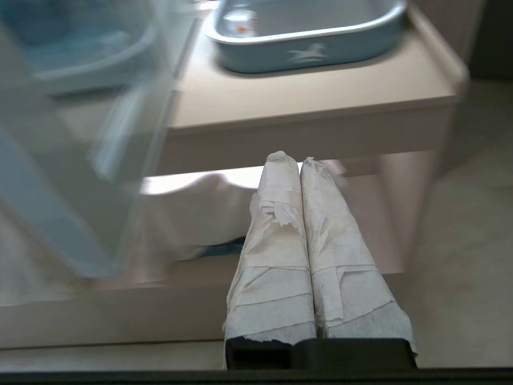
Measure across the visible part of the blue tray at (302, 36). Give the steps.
Physical size ≈ 32.6 cm
Opposite edges: (208, 36), (402, 36)
Size in the image = 402 − 208 = 194 px
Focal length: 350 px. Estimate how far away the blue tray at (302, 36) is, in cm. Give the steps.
Depth = focal length × physical size ÷ size in the image = 350 × 32.6 ÷ 194 = 58.8 cm
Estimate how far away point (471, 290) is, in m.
1.188
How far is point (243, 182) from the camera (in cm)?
76.8
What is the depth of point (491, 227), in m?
1.334
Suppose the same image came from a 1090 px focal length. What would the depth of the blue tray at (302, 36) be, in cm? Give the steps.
Depth = focal length × physical size ÷ size in the image = 1090 × 32.6 ÷ 194 = 183.2 cm
